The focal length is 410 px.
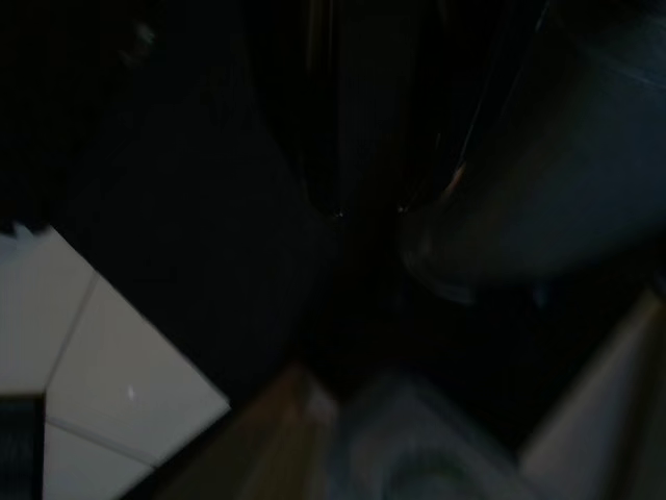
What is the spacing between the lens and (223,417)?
0.568m

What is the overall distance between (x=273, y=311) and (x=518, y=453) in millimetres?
390

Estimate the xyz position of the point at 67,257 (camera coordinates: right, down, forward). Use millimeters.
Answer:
(-387, -1, 589)

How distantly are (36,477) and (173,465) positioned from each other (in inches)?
7.35

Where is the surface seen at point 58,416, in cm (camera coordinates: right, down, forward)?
(-38.8, 22.2, 57.2)

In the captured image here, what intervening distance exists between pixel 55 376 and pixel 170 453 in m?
0.197

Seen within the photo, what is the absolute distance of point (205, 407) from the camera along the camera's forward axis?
1.871ft

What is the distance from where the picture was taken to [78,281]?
58.7 centimetres

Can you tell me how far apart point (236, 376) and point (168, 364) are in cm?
10.0

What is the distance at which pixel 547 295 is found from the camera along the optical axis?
1.859 feet

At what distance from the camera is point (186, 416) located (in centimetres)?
57.0

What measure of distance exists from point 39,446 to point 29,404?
0.193 feet

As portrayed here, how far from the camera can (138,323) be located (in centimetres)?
58.2

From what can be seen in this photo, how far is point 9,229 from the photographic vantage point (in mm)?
562

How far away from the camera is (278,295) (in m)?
0.581

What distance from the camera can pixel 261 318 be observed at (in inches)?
22.74

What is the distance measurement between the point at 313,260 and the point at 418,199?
48.9 centimetres

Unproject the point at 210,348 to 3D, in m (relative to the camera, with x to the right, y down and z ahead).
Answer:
(-0.173, 0.126, 0.575)
